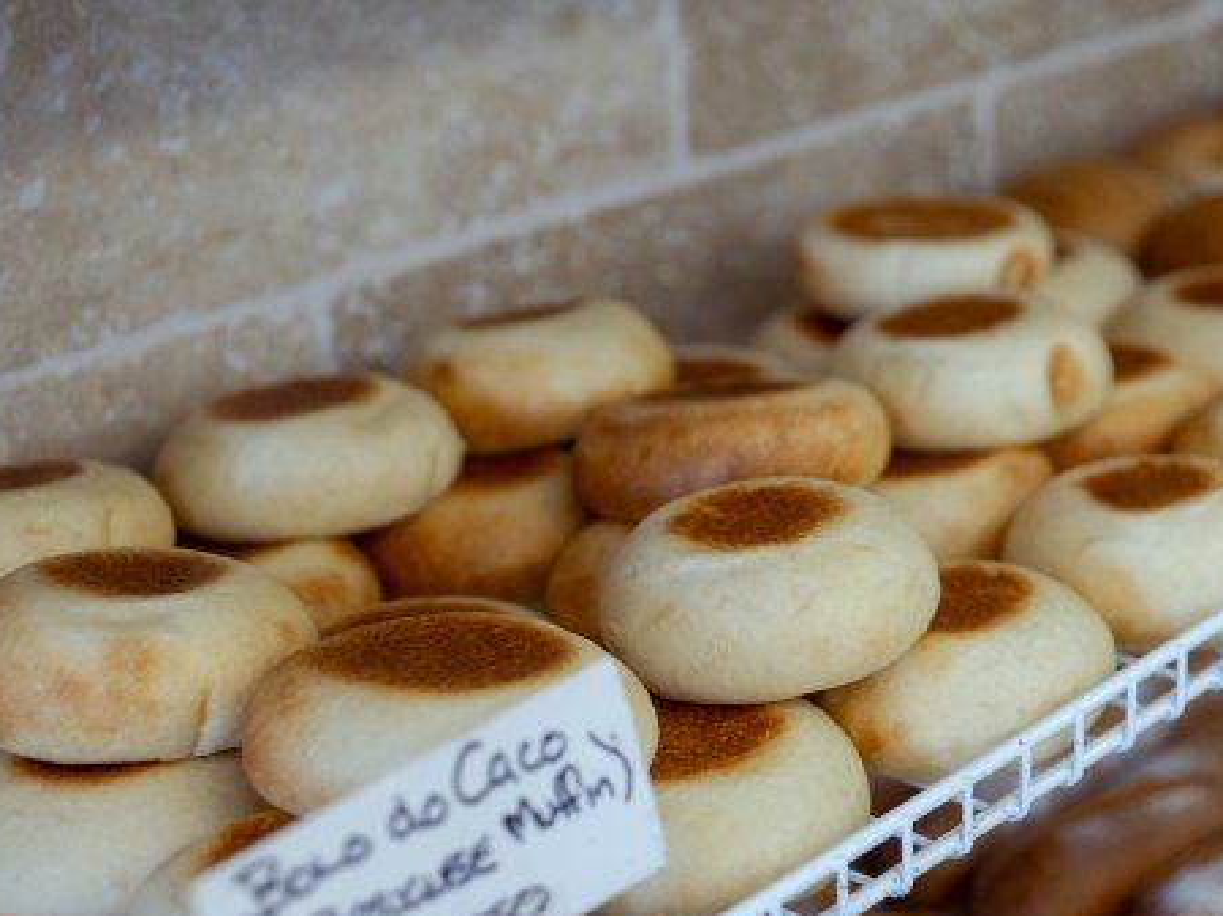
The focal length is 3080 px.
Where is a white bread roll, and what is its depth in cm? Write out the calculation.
Location: (403, 699)
Endpoints: (245, 743), (593, 645)
Size in the image = √((593 - 245)² + (743 - 645)²) = 362 px
Physical size ≈ 9.0 cm
Distance = focal length × physical size / size in the image = 3080 × 9.0 / 362 = 76.6 cm
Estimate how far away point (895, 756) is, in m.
0.863
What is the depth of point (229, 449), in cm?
93.8
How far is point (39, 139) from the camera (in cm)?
96.1
